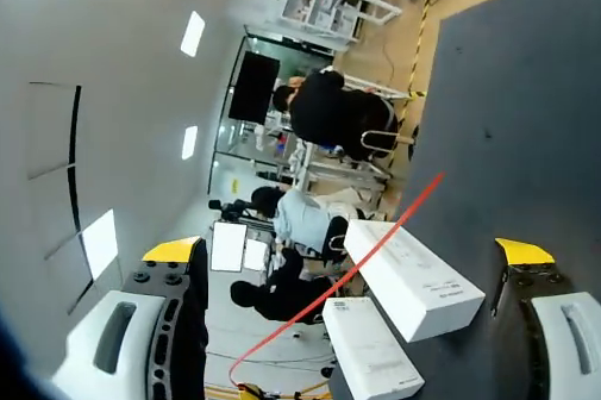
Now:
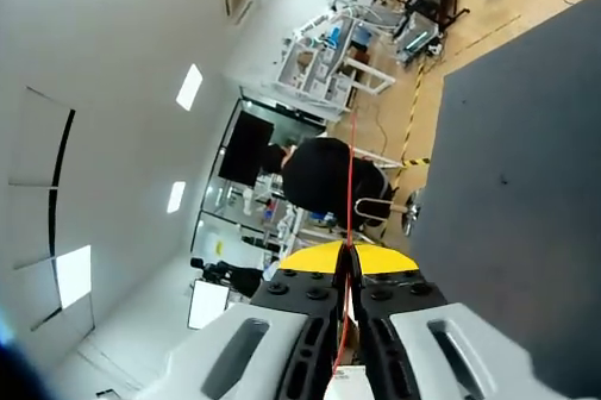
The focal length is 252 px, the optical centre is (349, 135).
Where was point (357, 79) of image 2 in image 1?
[363, 9]
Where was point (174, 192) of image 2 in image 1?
[187, 138]
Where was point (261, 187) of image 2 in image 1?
[271, 122]
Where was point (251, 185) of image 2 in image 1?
[261, 122]
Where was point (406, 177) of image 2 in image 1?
[412, 109]
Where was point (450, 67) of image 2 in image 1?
[453, 4]
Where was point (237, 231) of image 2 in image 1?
[251, 167]
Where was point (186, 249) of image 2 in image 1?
[203, 191]
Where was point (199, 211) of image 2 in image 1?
[213, 152]
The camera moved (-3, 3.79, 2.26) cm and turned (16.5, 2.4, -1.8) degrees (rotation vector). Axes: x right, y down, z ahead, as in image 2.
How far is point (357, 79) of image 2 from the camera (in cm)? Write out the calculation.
Match in image 1: (363, 9)
Lens distortion: too large to triangulate
Depth ≈ 465.9 cm
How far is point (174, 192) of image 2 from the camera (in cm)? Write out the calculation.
Match in image 1: (187, 138)
Lens distortion: too large to triangulate
Depth ≈ 365.5 cm
